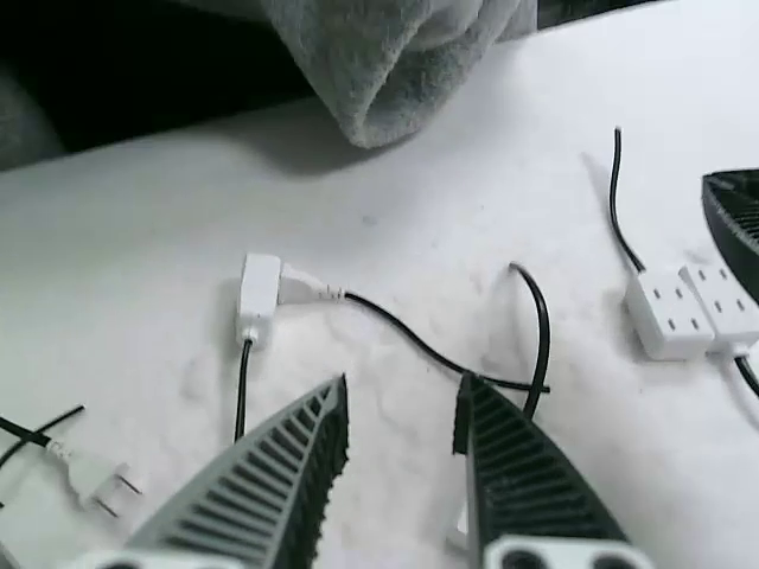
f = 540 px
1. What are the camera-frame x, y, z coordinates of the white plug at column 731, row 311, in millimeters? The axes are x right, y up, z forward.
(182, -16, 270)
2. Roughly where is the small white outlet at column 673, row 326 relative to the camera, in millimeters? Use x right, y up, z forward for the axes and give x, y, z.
(151, -23, 267)
